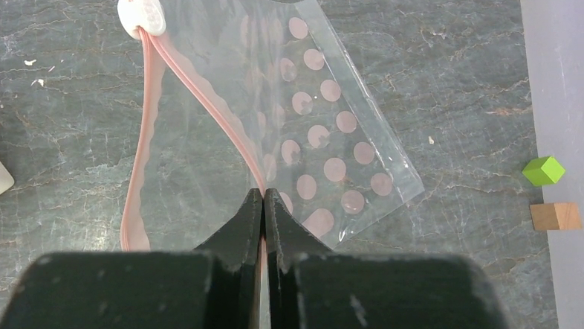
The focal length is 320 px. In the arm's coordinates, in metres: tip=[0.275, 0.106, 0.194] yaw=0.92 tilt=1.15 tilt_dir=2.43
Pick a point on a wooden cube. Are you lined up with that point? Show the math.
Wooden cube: at (555, 216)
Spot straight below the gripper: (239, 219)
Gap right in the picture ~ 0.348 m
Gap up in the picture ~ 0.006 m
Picture right, in the arm's axes = (cos(yaw), sin(yaw)) = (cos(0.92), sin(0.92)) = (0.606, 0.796)
Picture up, in the arm's axes = (-sin(yaw), cos(yaw)) = (-0.796, 0.606)
Move = gap right * picture right + gap up * picture up = 0.348 * (0.606, 0.796) + 0.006 * (-0.796, 0.606) = (0.206, 0.281) m
New position = tip + move = (0.275, 0.106) + (0.206, 0.281) = (0.481, 0.387) m
Distance to move = sqrt(0.206**2 + 0.281**2) = 0.348 m
Lined up (within 0.02 m)? 0.348 >= 0.02, so no
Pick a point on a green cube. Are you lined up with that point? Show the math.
Green cube: at (542, 170)
Spot straight below the gripper: (239, 219)
Gap right in the picture ~ 0.348 m
Gap up in the picture ~ 0.059 m
Picture right, in the arm's axes = (cos(yaw), sin(yaw)) = (cos(0.92), sin(0.92)) = (0.606, 0.796)
Picture up, in the arm's axes = (-sin(yaw), cos(yaw)) = (-0.796, 0.606)
Move = gap right * picture right + gap up * picture up = 0.348 * (0.606, 0.796) + 0.059 * (-0.796, 0.606) = (0.164, 0.313) m
New position = tip + move = (0.275, 0.106) + (0.164, 0.313) = (0.439, 0.419) m
Distance to move = sqrt(0.164**2 + 0.313**2) = 0.353 m
Lined up (within 0.02 m)? 0.353 >= 0.02, so no
